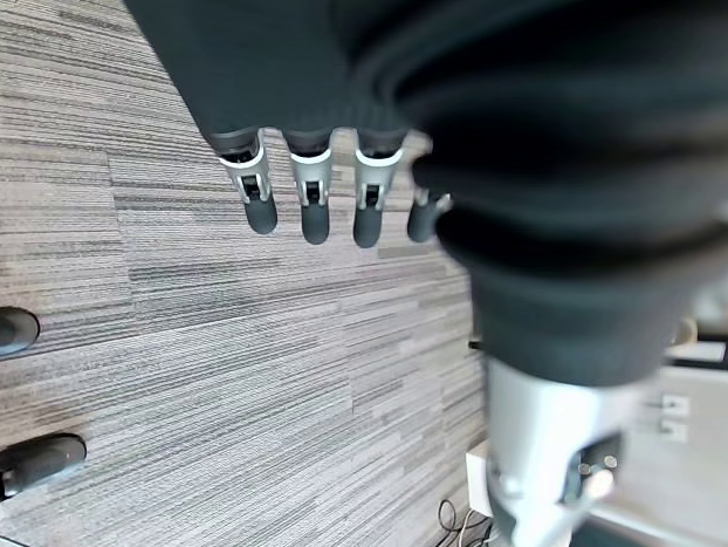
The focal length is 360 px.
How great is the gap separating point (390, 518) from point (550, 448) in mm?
1028

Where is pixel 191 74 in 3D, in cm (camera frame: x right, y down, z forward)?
(-3.3, -3.8, 7.2)

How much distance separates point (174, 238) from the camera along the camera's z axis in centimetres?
61.9

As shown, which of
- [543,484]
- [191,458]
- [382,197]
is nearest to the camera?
[543,484]

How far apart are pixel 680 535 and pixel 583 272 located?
223.4 centimetres

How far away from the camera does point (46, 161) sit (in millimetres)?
510

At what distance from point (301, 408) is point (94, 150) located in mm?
584

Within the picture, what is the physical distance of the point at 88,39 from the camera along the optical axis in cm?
54.5

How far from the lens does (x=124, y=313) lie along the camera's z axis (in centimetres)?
56.6

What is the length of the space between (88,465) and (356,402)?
52.6 centimetres

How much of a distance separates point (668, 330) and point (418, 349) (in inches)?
39.30

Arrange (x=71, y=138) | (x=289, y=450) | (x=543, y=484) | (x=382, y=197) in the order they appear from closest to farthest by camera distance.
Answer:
(x=543, y=484) → (x=382, y=197) → (x=71, y=138) → (x=289, y=450)

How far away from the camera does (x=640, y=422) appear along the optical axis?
153.9 centimetres

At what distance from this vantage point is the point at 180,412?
24.26 inches

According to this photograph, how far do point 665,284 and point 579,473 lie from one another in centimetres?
8.2

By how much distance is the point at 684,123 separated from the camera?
0.161 ft

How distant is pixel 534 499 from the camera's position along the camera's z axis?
0.121m

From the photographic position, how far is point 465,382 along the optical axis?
1.205 meters

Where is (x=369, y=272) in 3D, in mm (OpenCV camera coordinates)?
(15, -2, 924)

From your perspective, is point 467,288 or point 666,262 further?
point 467,288

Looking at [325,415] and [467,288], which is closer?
[325,415]

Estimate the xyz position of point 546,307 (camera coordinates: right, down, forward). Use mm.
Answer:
(37, 7, 72)

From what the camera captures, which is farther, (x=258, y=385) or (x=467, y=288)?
(x=467, y=288)
